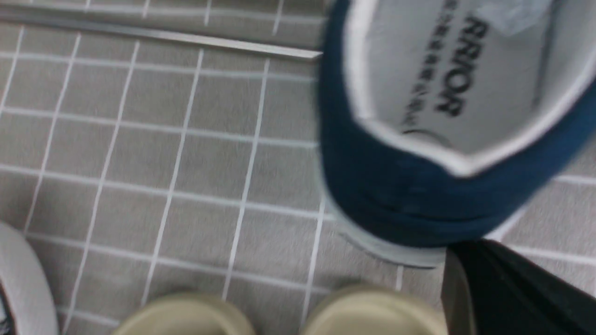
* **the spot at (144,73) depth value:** 27.7cm
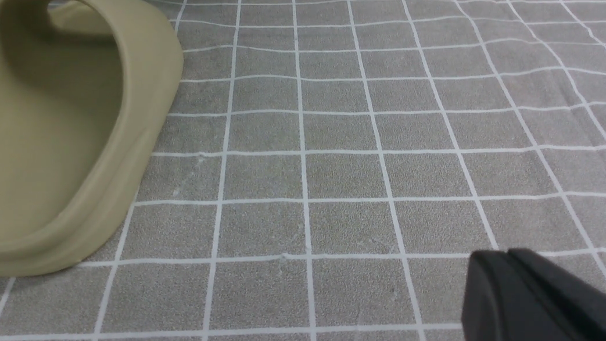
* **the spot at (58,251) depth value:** 25.1cm
